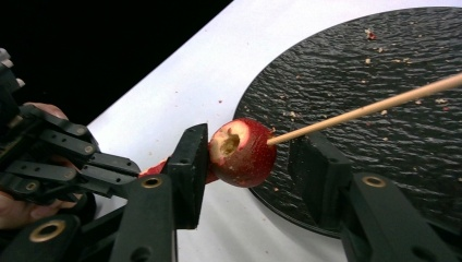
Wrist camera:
Which of these is closer to the viewer: the plate seen at 343,69 or the red hollowed fruit seen at 243,155? Answer in a sentence. Looking at the plate seen at 343,69 and the red hollowed fruit seen at 243,155, what sits nearer the lens is the red hollowed fruit.
narrower than 1.5 cm, the red hollowed fruit seen at 243,155? Reply YES or NO. NO
The red hollowed fruit seen at 243,155 and the plate seen at 343,69: distance? Answer in a sentence. The estimated distance from the plate seen at 343,69 to the red hollowed fruit seen at 243,155 is 17.0 cm.
